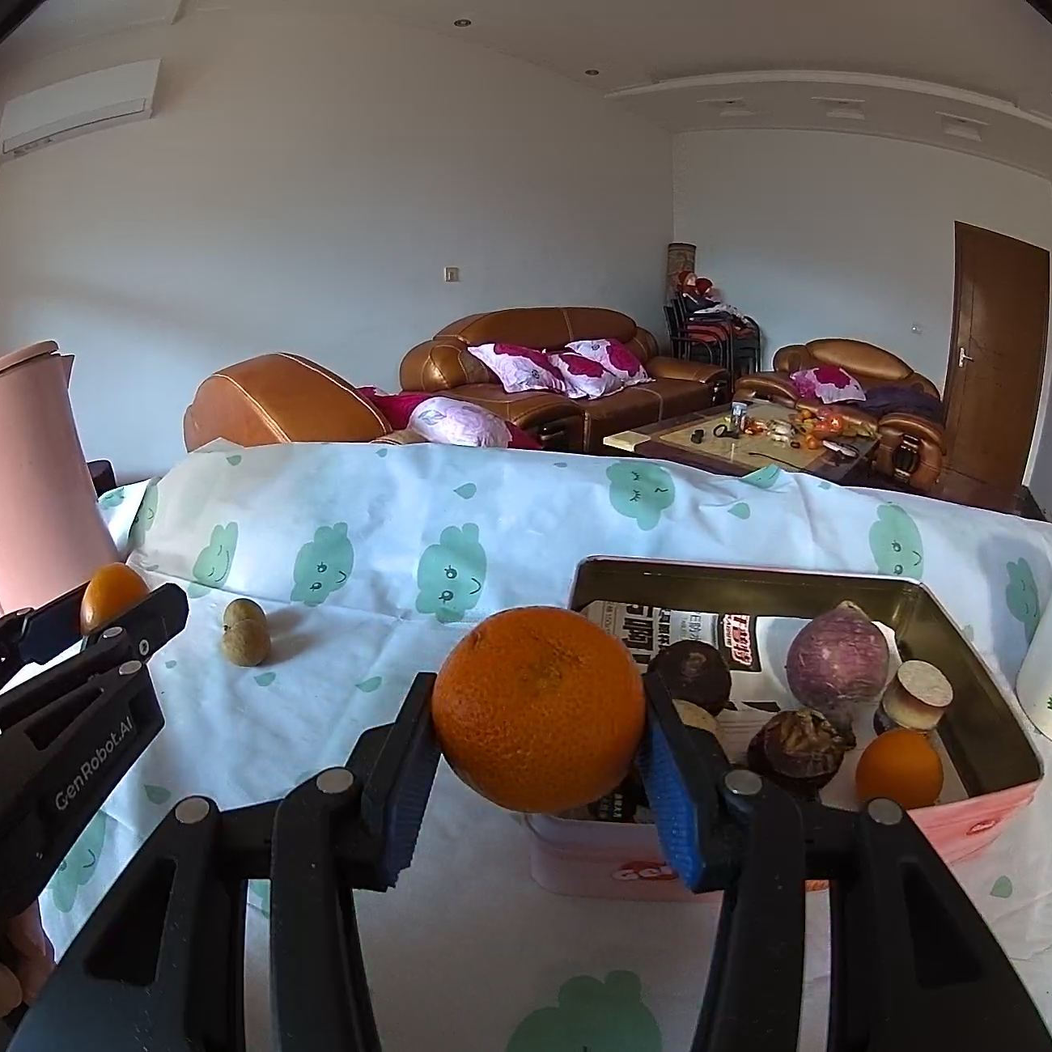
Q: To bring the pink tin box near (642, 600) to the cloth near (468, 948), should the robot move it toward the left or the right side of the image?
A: left
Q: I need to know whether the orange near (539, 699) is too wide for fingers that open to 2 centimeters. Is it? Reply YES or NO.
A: YES
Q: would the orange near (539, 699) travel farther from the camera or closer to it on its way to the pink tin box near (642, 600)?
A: farther
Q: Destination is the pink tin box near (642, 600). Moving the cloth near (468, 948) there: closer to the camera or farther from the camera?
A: farther
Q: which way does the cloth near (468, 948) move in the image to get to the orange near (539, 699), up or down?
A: up
